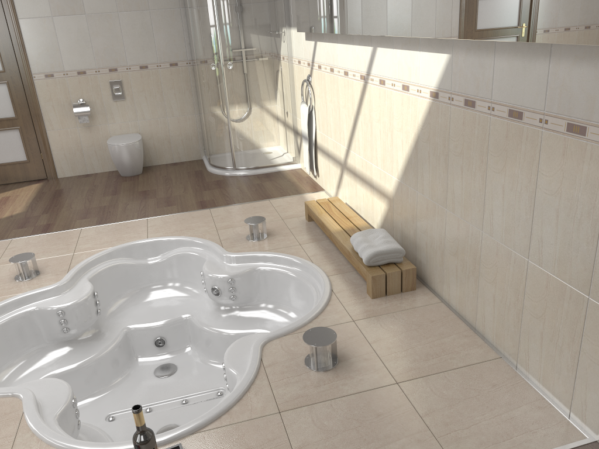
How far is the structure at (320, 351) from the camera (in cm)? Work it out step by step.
Endpoints: (320, 326), (320, 371)
Real span ≈ 19.6 cm
Span in pixels = 371 − 326 = 45 px
Focal length ≈ 520 px
Distance from the camera = focal length × real span ÷ span in pixels = 520 × 19.6 ÷ 45 = 226.5 cm
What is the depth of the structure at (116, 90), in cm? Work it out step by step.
Endpoints: (115, 80), (119, 100)
Real span ≈ 21.1 cm
Span in pixels = √((119 − 115)² + (100 − 80)²) = 20 px
Distance from the camera = focal length × real span ÷ span in pixels = 520 × 21.1 ÷ 20 = 548.6 cm
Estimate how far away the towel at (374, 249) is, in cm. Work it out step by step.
Endpoints: (354, 248), (403, 248)
Real span ≈ 28.3 cm
Span in pixels = 403 − 354 = 49 px
Distance from the camera = focal length × real span ÷ span in pixels = 520 × 28.3 ÷ 49 = 300.3 cm
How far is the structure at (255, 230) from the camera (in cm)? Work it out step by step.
Endpoints: (255, 216), (255, 241)
Real span ≈ 17.7 cm
Span in pixels = 241 − 216 = 25 px
Distance from the camera = focal length × real span ÷ span in pixels = 520 × 17.7 ÷ 25 = 368.2 cm
